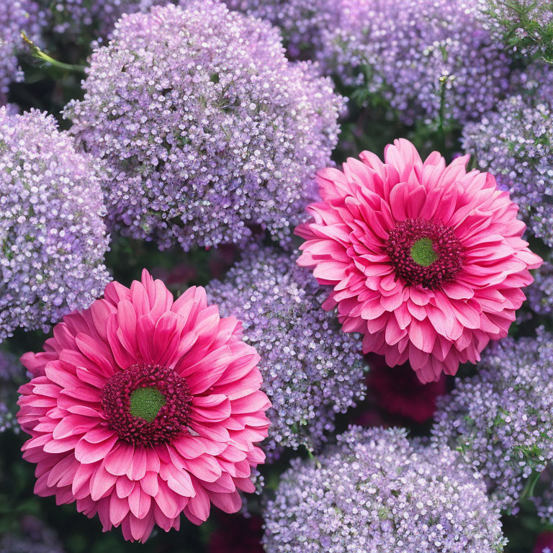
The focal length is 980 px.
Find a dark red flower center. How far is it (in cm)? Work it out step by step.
Pixel: (147, 404)
Endpoints: (101, 397), (189, 410)
Span in pixels = √((189 - 101)² + (410 - 397)²) = 89 px
Physical span ≈ 3.5 cm
Distance from the camera = focal length · physical span / span in pixels = 980 · 3.5 / 89 = 38.5 cm
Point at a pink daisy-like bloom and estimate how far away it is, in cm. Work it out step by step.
Pixel: (145, 409)
Endpoints: (88, 515), (205, 294)
Span in pixels = √((205 - 88)² + (515 - 294)²) = 250 px
Physical span ≈ 9.8 cm
Distance from the camera = focal length · physical span / span in pixels = 980 · 9.8 / 250 = 38.4 cm
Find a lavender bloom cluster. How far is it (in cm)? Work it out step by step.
Pixel: (292, 345)
Endpoints: (250, 248), (328, 430)
Span in pixels = √((328 - 250)² + (430 - 248)²) = 198 px
Physical span ≈ 8.4 cm
Distance from the camera = focal length · physical span / span in pixels = 980 · 8.4 / 198 = 41.6 cm
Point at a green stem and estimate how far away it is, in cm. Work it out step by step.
Pixel: (442, 109)
Endpoints: (443, 76), (443, 147)
Span in pixels = 147 - 76 = 71 px
Physical span ≈ 3.2 cm
Distance from the camera = focal length · physical span / span in pixels = 980 · 3.2 / 71 = 44.2 cm
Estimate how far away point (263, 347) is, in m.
0.406
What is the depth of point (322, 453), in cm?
43.8
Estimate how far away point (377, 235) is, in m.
0.394
